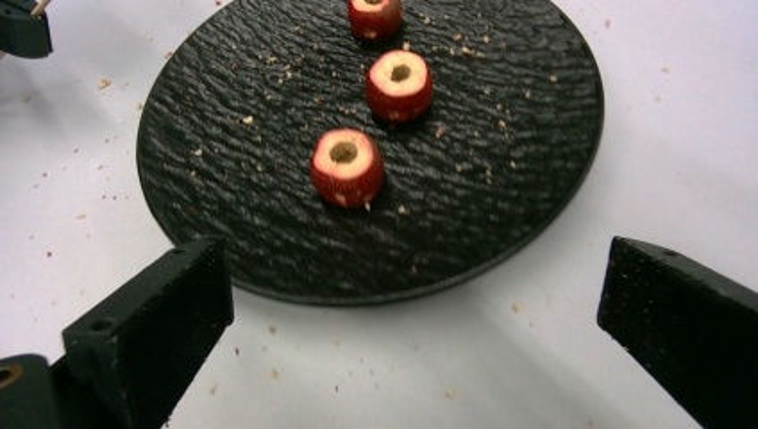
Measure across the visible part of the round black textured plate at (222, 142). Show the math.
True span ≈ 19.2 cm
Edges: (138, 152), (594, 152)
Apparent span = 594 - 138 = 456 px
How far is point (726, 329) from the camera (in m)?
0.061
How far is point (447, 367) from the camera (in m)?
0.137
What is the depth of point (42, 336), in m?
0.160
